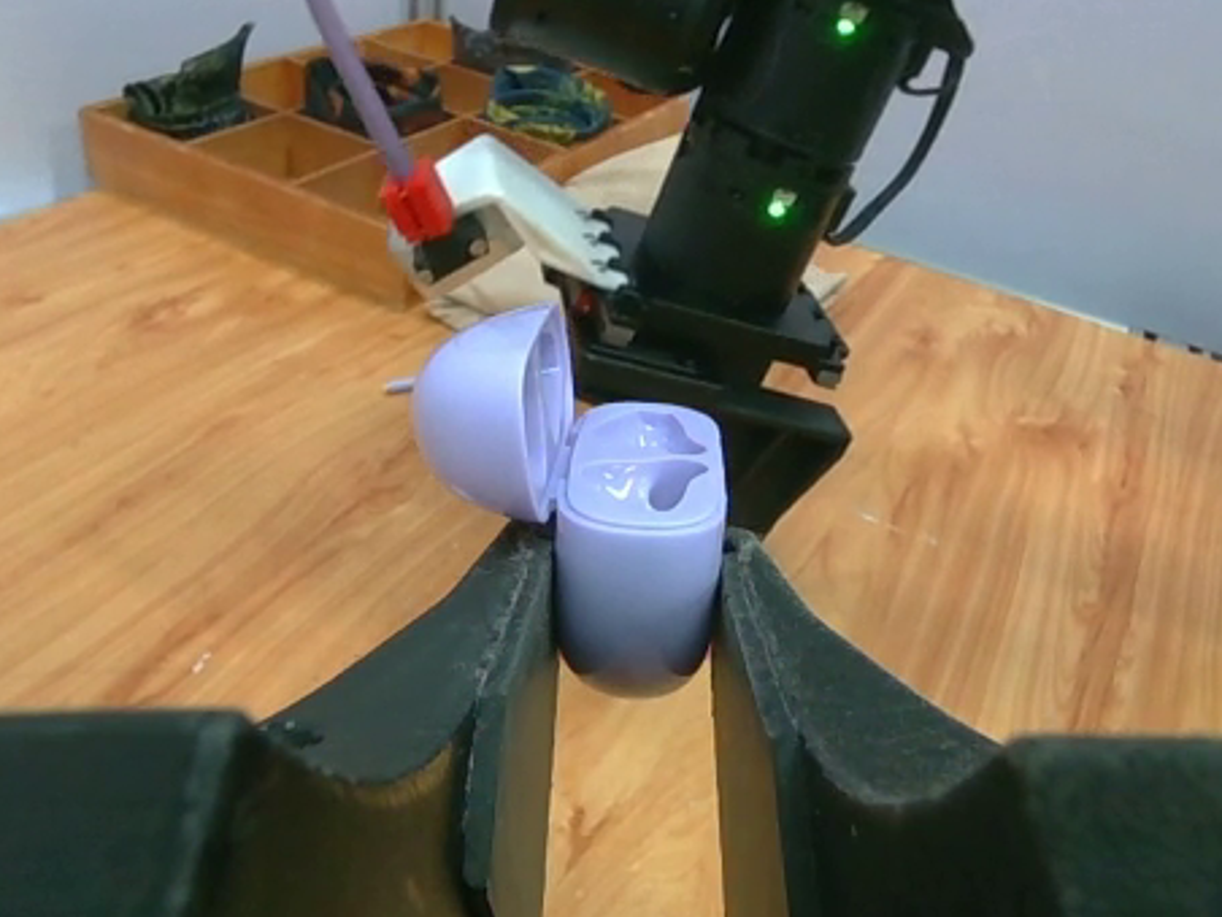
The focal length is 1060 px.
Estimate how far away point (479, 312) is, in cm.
58.1
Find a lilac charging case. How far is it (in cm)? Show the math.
Position in the image: (628, 482)
Edges: (487, 323), (708, 637)
Span in the image = √((708 − 487)² + (637 − 323)²) = 384 px
Real span ≈ 4.6 cm
Depth = focal length × real span / span in the image = 1060 × 4.6 / 384 = 12.7 cm
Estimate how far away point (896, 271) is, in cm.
72.1
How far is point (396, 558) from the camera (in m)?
0.431
